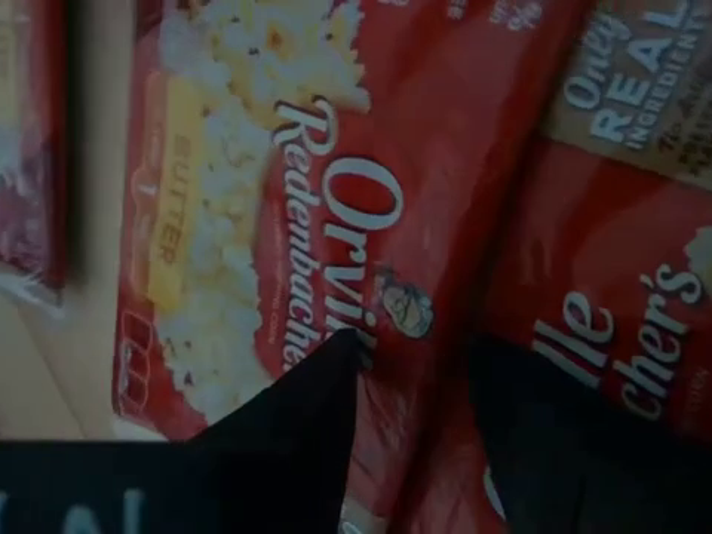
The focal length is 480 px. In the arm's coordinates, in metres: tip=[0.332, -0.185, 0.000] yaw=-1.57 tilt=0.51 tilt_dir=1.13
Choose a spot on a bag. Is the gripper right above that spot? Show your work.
Bag: pixel (333, 116)
Going straight down, the gripper lands at: (421, 354)
Gap right in the picture ≈ -0.017 m
Gap up in the picture ≈ 0.053 m
Picture right, in the arm's axes = (cos(yaw), sin(yaw)) = (cos(-1.57), sin(-1.57)) = (0.001, -1.000)
Picture up, in the arm's axes = (-sin(yaw), cos(yaw)) = (1.000, 0.001)
Move = gap right × picture right + gap up × picture up = -0.017 × (0.001, -1.000) + 0.053 × (1.000, 0.001) = (0.053, 0.017) m
Target = tip + move = (0.332, -0.185) + (0.053, 0.017) = (0.385, -0.168) m
Length of the move = √(0.053² + 0.017²) = 0.056 m
Lined up (within 0.02 m)? 0.056 ≥ 0.02, so no
